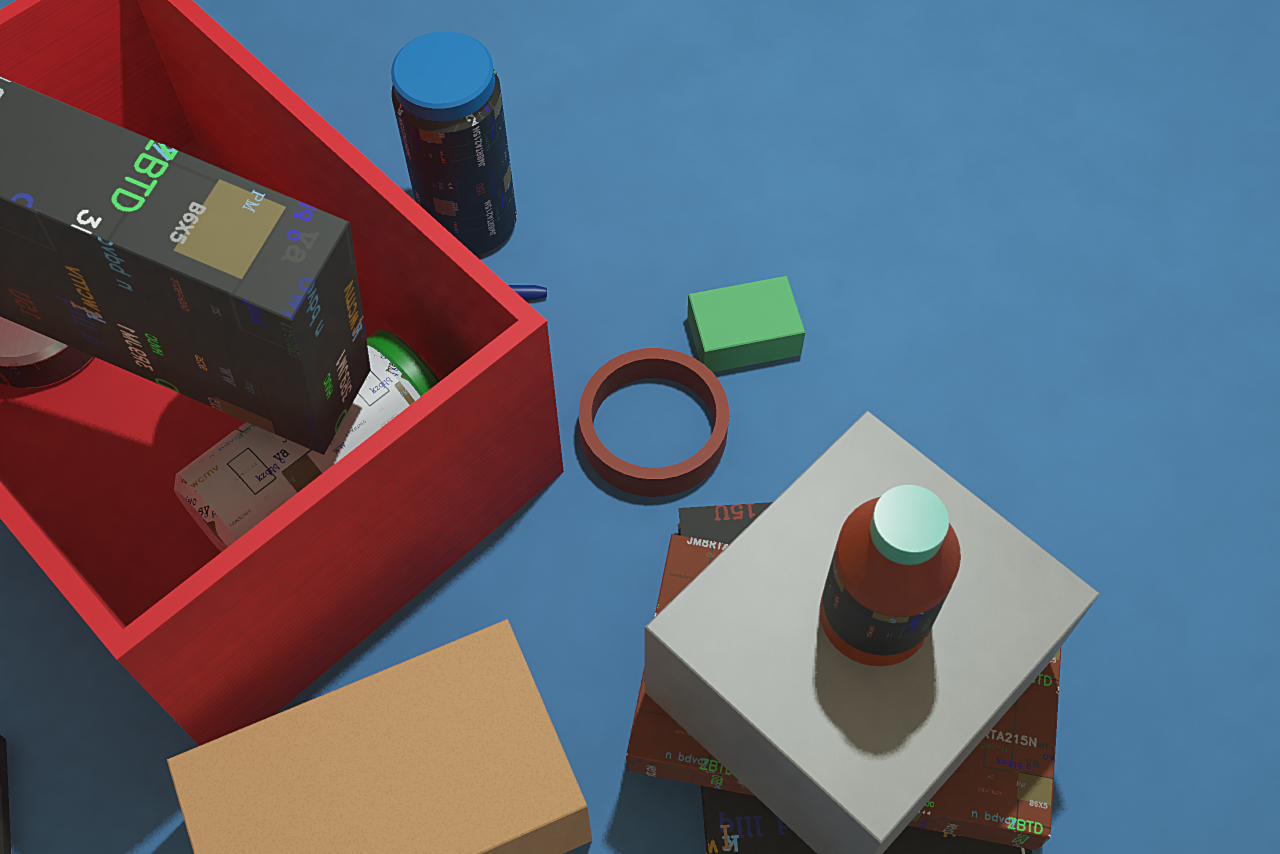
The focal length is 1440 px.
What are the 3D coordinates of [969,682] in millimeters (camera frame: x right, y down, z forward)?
(151, 117, 658)

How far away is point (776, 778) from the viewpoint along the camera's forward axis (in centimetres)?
67.9

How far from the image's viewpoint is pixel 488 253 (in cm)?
95.8

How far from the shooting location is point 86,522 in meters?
0.861

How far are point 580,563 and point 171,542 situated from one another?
0.244 meters

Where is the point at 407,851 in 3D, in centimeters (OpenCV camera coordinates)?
(-11.3, 20.6, 69.6)

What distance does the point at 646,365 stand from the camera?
0.897 metres

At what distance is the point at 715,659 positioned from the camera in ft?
2.178

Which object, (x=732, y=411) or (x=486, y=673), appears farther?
(x=732, y=411)

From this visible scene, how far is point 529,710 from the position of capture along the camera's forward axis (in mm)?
730

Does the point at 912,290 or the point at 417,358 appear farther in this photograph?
the point at 912,290

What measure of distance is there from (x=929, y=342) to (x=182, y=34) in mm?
498

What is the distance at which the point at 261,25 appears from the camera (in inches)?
41.60

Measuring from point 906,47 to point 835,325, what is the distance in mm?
249

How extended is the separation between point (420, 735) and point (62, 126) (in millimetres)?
335

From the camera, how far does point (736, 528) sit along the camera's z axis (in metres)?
0.836

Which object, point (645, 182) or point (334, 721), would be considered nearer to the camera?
point (334, 721)
